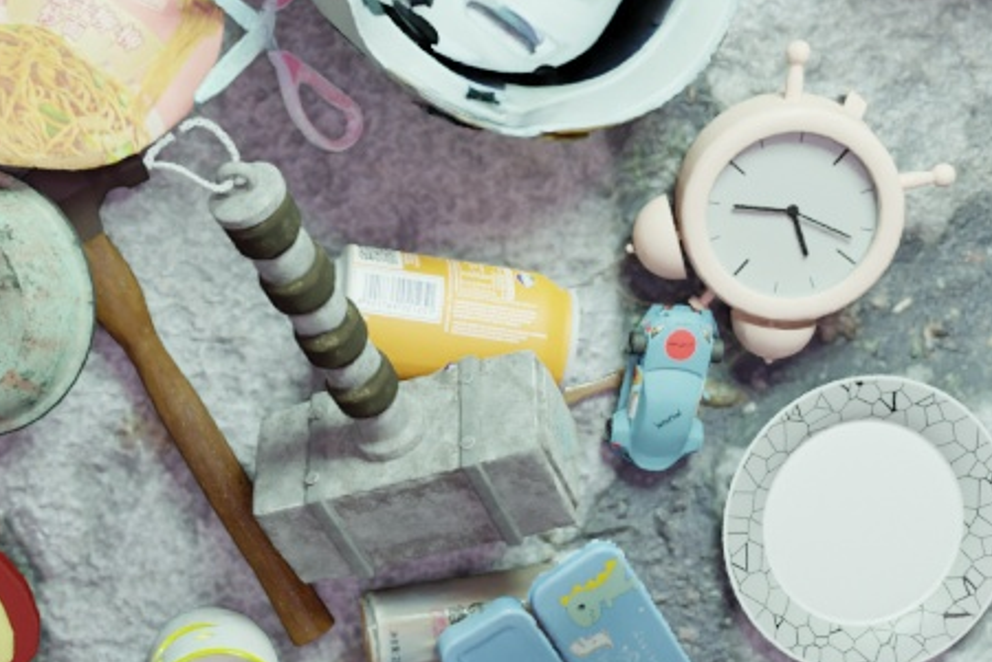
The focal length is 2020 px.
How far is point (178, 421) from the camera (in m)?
1.169
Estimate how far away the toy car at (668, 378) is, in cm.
121.0
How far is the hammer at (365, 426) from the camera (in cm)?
106.7
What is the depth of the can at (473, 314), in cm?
117.9
